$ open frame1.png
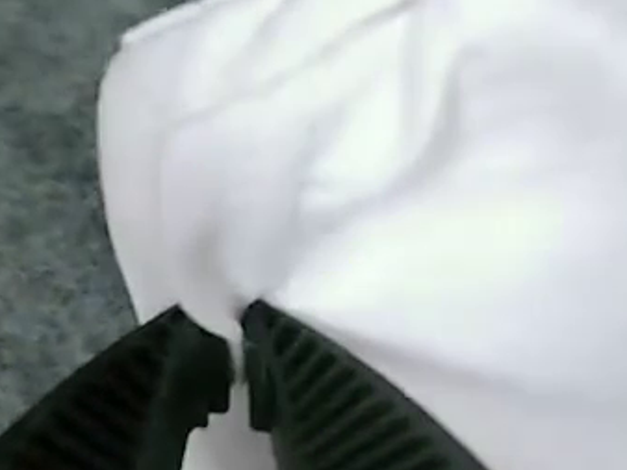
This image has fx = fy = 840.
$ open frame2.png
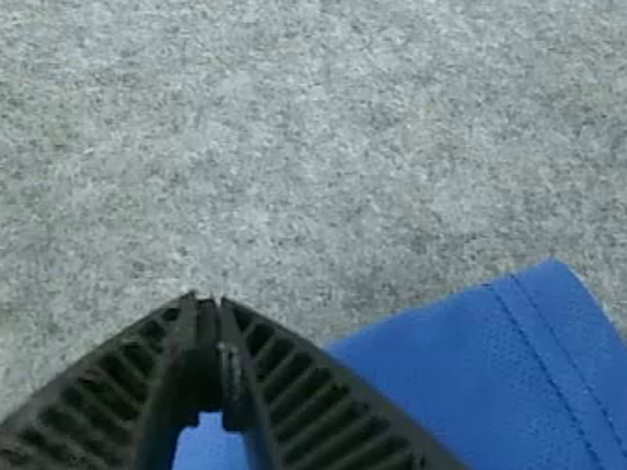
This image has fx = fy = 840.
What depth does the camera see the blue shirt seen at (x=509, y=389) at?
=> 17.6 cm
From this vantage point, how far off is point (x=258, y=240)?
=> 20.9 cm
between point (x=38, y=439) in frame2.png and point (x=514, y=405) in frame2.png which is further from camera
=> point (x=514, y=405) in frame2.png
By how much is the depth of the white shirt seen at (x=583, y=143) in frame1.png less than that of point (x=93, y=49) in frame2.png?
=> 12.8 cm
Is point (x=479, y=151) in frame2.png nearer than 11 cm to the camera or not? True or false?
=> false
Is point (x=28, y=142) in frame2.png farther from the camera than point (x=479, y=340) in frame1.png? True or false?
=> true
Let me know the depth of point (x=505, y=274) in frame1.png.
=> 10.8 cm
